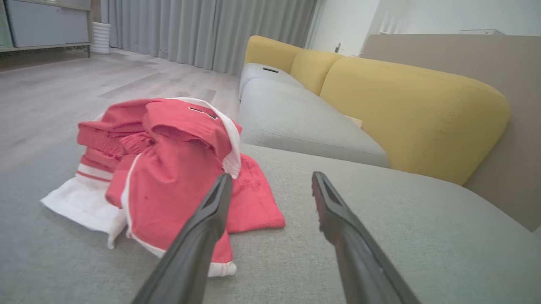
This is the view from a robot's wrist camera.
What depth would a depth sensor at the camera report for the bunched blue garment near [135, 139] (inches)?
There isn't a bunched blue garment in this view.
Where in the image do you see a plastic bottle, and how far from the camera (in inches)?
I don't see the plastic bottle anywhere in the frame.
